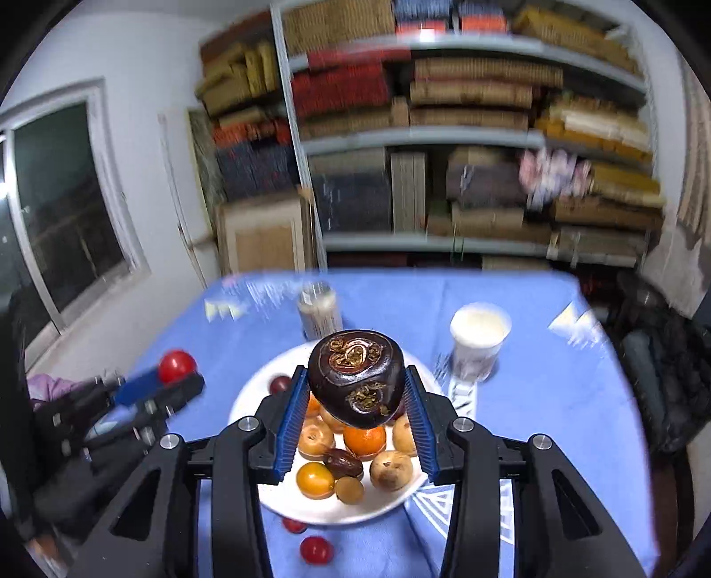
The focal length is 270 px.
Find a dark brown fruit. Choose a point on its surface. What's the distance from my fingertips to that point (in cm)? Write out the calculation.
Where the fingertips would meet: at (359, 379), depth ≈ 12.9 cm
Dark brown fruit: at (357, 383), depth ≈ 10.6 cm
Ahead = object depth - fingertip depth = 10.6 - 12.9 = -2.3 cm
Right of the fingertips ≈ -0.1 cm
Down from the fingertips ≈ -0.5 cm
Distance = √(ahead² + right² + down²) = √((-2.3)² + (-0.1)² + (-0.5)²) = 2.4 cm
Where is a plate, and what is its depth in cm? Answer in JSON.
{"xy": [320, 511], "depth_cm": 20.8}
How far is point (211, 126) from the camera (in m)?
1.26
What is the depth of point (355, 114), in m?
1.01
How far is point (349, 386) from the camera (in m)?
0.10
